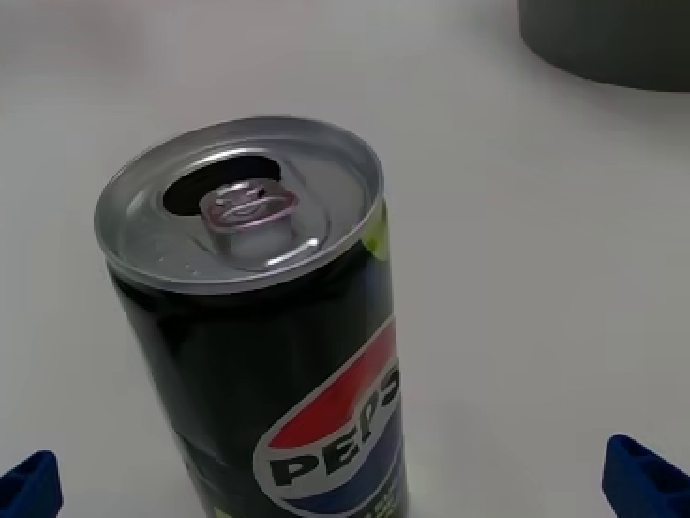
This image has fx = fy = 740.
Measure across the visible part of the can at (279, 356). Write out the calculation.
Actual size: about 4.6 cm
Endpoints: (151, 371), (395, 344)
Apparent size = sqrt((395 - 151)^2 + (371 - 344)^2) = 245 px
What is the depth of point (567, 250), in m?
0.263
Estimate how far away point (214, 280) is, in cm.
11.5
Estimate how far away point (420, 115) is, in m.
0.350
